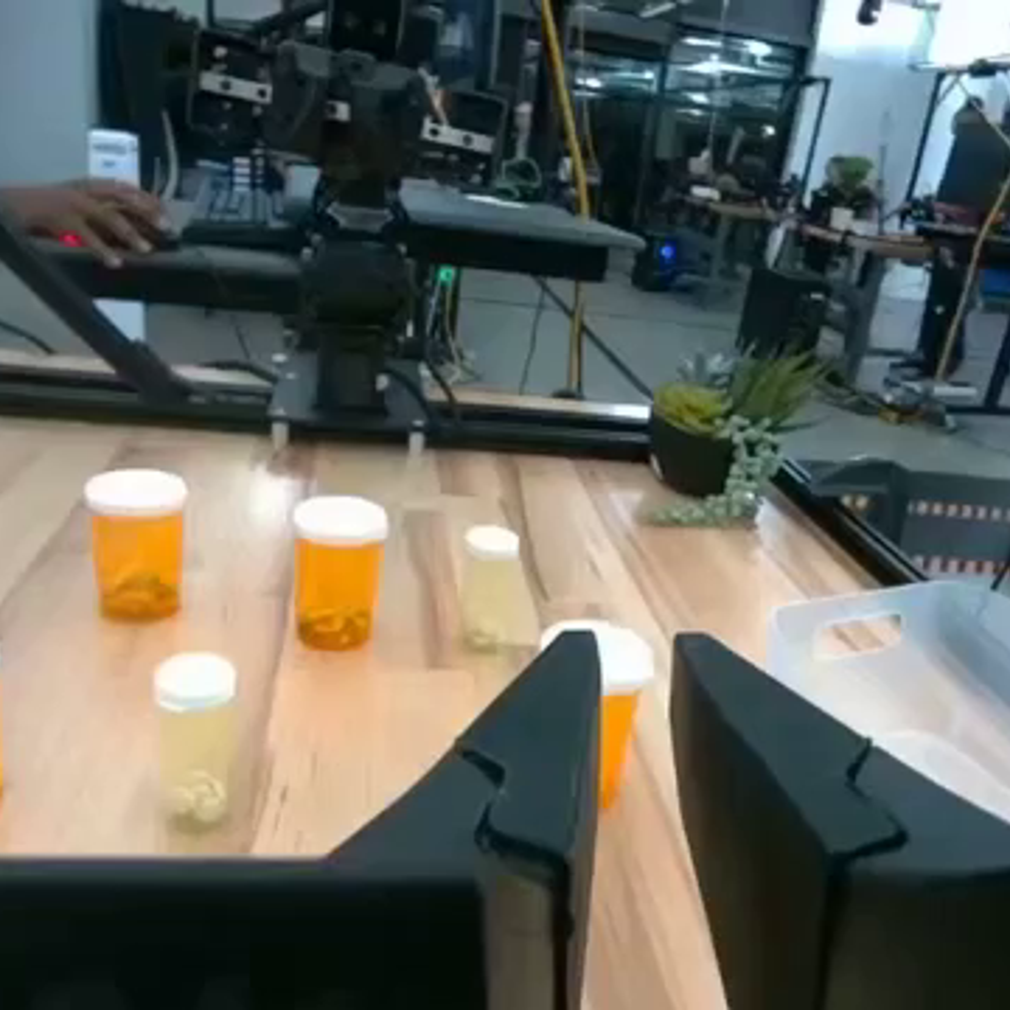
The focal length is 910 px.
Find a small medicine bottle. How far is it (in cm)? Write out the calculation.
Location: (192, 677)
Edges: (161, 742), (233, 738)
Size in the image = sqrt((233 - 161)^2 + (742 - 738)^2) = 72 px
True size: about 2.4 cm
Distance = focal length * true size / size in the image = 910 * 2.4 / 72 = 30.3 cm
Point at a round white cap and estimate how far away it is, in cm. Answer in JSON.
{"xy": [124, 492], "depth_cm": 43.7}
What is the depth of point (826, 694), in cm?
46.5
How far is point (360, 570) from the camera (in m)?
0.445
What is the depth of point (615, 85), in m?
4.923
